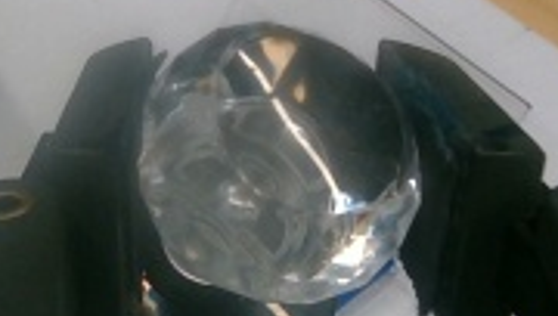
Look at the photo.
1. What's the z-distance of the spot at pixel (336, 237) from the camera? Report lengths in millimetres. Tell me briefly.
I'd estimate 88 millimetres.
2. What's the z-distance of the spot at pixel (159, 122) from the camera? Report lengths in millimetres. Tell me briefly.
I'd estimate 90 millimetres.
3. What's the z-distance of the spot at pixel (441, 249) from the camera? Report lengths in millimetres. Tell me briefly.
I'd estimate 88 millimetres.
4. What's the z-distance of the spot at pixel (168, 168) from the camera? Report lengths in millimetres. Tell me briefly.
I'd estimate 89 millimetres.
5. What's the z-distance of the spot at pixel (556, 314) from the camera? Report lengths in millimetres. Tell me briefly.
I'd estimate 75 millimetres.
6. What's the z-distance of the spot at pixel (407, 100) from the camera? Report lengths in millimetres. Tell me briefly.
I'd estimate 96 millimetres.
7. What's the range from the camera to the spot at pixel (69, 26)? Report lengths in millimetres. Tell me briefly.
Depth: 360 millimetres.
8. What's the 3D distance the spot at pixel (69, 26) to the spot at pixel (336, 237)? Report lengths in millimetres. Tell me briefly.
Roughly 311 millimetres.
